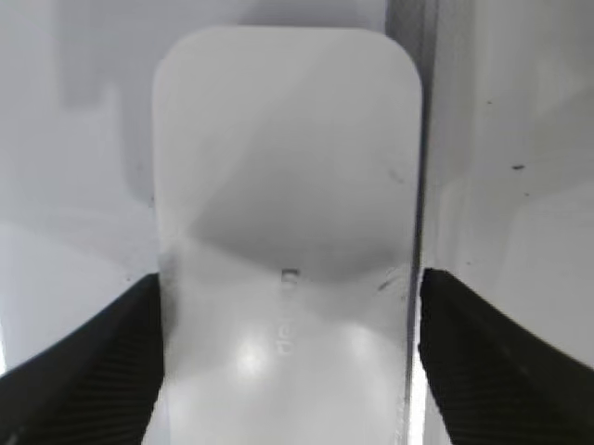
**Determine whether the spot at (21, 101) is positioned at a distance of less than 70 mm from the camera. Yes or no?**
No

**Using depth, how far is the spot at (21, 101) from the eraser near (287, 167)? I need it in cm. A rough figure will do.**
8

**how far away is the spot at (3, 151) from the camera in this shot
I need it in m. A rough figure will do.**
0.13

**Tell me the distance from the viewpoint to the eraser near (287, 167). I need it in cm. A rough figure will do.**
10

